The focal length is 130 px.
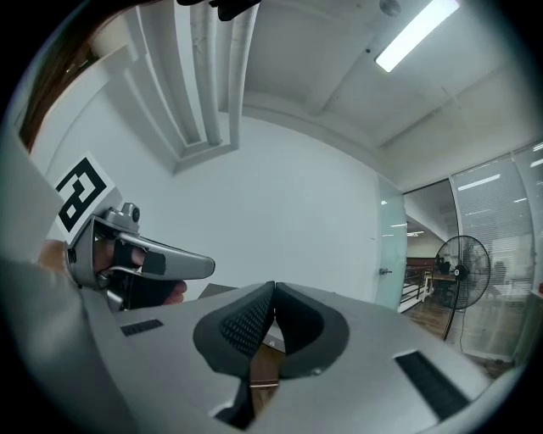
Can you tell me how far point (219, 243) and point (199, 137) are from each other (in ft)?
3.52

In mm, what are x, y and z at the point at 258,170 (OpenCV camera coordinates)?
(-148, -458, 1218)

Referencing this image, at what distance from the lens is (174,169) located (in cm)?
99.4

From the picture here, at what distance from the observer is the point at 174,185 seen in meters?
0.98

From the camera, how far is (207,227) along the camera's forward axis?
102.3cm

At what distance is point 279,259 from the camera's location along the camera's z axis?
1.15 metres

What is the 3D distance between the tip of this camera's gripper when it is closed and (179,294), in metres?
0.12

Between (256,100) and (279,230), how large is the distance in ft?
6.22

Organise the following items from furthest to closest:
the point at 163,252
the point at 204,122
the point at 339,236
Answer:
the point at 339,236
the point at 204,122
the point at 163,252

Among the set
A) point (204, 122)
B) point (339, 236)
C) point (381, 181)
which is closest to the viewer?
point (204, 122)

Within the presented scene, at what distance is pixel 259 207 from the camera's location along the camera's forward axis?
116.6 centimetres

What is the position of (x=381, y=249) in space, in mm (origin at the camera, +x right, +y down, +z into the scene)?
(1563, 470, 1510)

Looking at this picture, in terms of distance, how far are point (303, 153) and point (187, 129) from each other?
1.27 meters

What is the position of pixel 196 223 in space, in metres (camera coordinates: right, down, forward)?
(-0.657, 0.053, 1.002)

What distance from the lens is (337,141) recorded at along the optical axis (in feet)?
6.04

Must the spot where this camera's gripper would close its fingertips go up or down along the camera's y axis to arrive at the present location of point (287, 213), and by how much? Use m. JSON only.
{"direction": "up", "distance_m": 0.092}

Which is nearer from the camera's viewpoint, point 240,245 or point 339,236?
point 240,245

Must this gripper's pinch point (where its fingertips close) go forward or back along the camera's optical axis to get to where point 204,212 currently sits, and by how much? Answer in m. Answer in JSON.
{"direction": "forward", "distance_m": 0.925}

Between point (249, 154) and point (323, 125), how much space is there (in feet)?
4.89

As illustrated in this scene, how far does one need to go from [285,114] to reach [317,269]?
6.995 feet

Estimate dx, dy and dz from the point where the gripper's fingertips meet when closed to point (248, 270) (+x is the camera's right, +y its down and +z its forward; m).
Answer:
(-0.213, 0.416, 0.956)

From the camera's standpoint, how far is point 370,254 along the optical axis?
145.7 centimetres

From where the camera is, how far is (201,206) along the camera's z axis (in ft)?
3.39

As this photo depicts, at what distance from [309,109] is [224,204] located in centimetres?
208.0

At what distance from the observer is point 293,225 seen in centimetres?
122.9

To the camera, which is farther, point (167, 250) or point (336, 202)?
point (336, 202)
